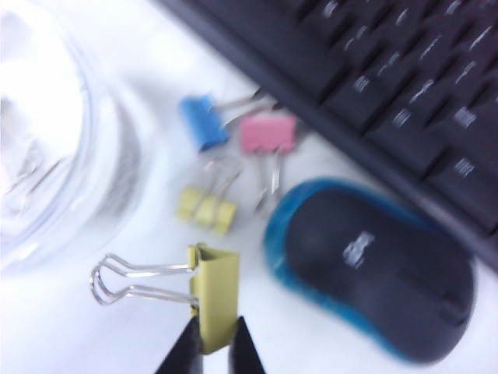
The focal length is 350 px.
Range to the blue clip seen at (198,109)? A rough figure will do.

Close to 17 centimetres.

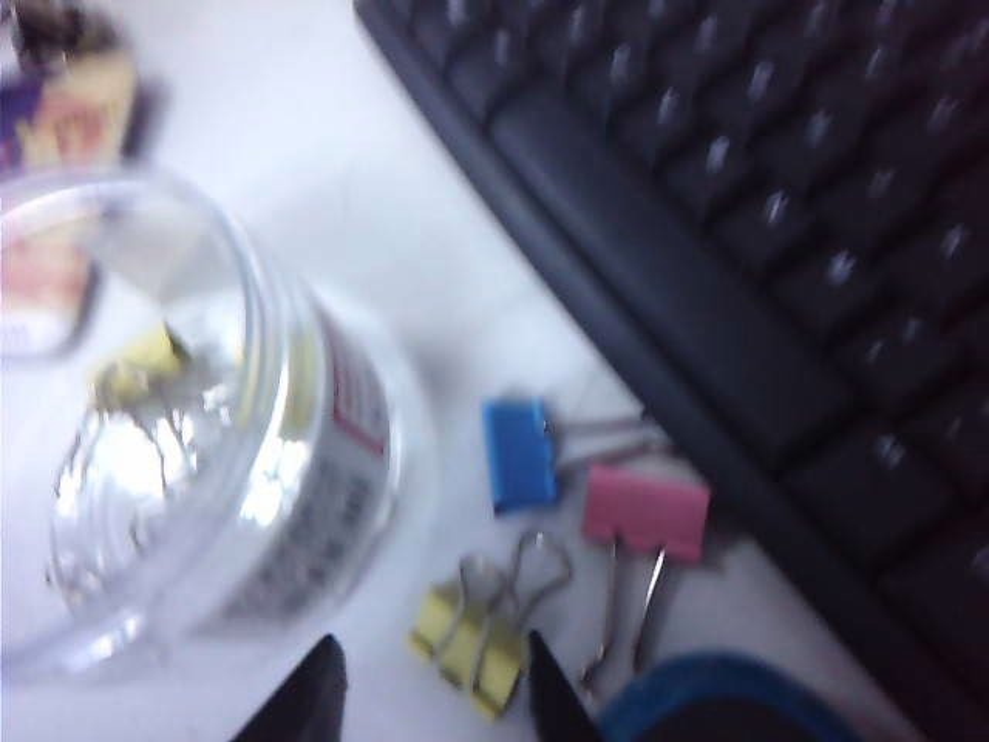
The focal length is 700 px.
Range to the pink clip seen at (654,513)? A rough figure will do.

Close to 15 centimetres.

